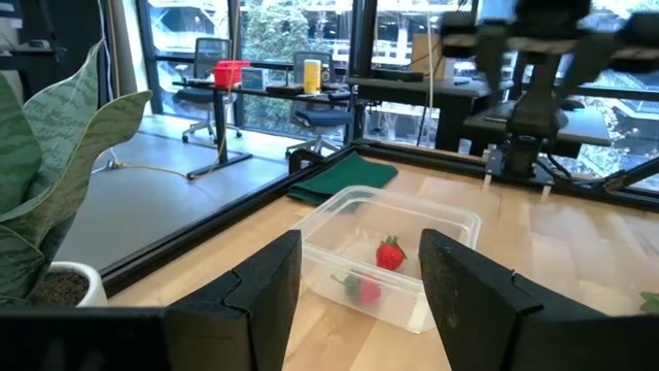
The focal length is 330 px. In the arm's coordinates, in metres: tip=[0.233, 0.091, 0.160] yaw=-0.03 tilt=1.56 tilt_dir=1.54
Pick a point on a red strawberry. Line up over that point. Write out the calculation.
Red strawberry: at (389, 256)
Going straight down, the gripper lands: below the image
Offset right in the image ≈ 0.065 m
Offset up in the image ≈ 0.233 m
Image right, in the arm's axes = (cos(yaw), sin(yaw)) = (cos(-0.03), sin(-0.03)) = (1.000, -0.030)
Image up, in the arm's axes = (-sin(yaw), cos(yaw)) = (0.030, 1.000)
Move = offset right × image right + offset up × image up = 0.065 × (1.000, -0.030) + 0.233 × (0.030, 1.000) = (0.072, 0.231) m
New position = tip + move = (0.233, 0.091) + (0.072, 0.231) = (0.305, 0.322) m
Length of the move = √(0.072² + 0.231²) = 0.242 m
Lined up before moving (within 0.02 m)? 0.242 ≥ 0.02, so no
